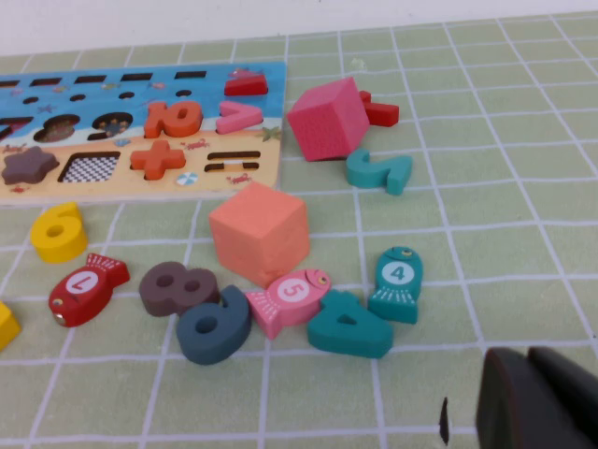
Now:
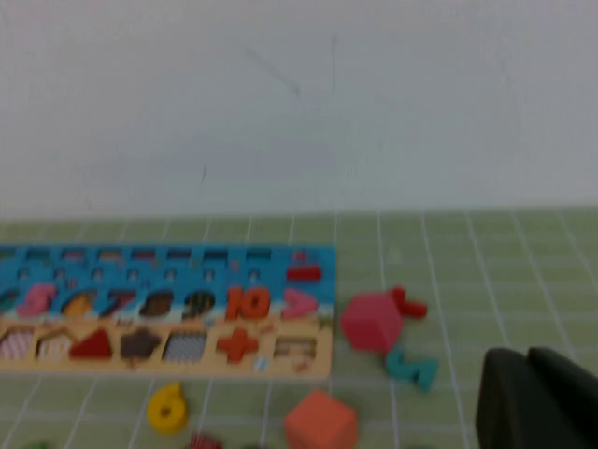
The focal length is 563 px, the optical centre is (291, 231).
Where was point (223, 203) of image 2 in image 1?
[147, 27]
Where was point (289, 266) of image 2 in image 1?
[227, 81]
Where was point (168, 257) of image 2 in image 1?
[76, 82]
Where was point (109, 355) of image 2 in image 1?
out of view
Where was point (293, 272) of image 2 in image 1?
[232, 85]
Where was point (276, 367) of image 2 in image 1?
[207, 181]
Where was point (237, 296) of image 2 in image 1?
[160, 110]
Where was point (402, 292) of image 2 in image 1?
[367, 95]
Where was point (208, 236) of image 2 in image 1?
[129, 63]
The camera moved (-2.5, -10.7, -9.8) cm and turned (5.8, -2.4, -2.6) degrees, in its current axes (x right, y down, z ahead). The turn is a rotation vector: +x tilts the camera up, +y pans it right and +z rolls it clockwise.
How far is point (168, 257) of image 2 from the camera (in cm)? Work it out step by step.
Same point in image 1: (76, 82)
Lens distortion: small
Corrected for the turn = (76, 82) rotated by (-5.8, 2.4, 2.6) degrees = (112, 135)
Shift in y = 135 - 257 = -122 px
Pixels from centre = 135 - 231 = -96 px
Depth = (focal length × move down - pixels from centre × move ahead) / shift = (563 × (-10.7) - (-96) × (-9.8)) / (-122) = (-6024.1 - 940.8) / (-122) = -6964.9 / (-122) = 57.1 cm
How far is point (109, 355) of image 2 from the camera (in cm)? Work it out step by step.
Same point in image 1: out of view, so can't triangulate
Depth ≈ 47.4 cm
